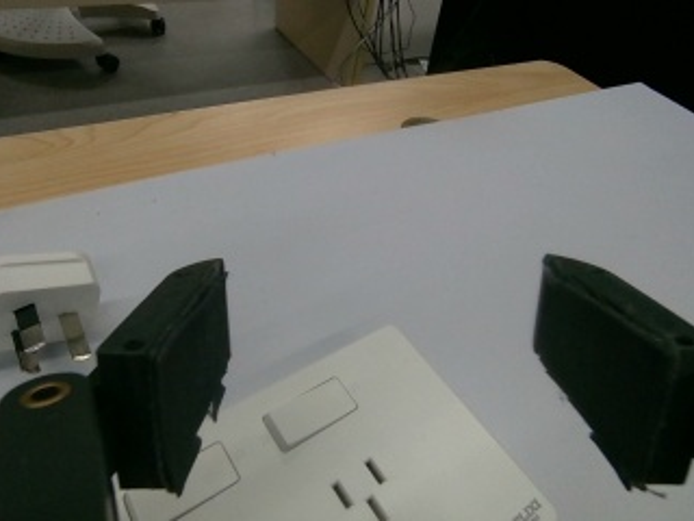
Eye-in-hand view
Out of the three-pin plug at (x=37, y=294) and pixel (x=625, y=394), which is closer in?
=> pixel (x=625, y=394)
Which is closer: pixel (x=40, y=79), pixel (x=246, y=441)?
=> pixel (x=246, y=441)
Which is further into the scene, pixel (x=406, y=98) or pixel (x=365, y=446)?
=> pixel (x=406, y=98)
Compute the depth of pixel (x=61, y=480) in camera coordinates. Use inches. Just the number.
=> 2.0
distance from camera to pixel (x=50, y=166) (inches)? Just the number.
=> 11.0
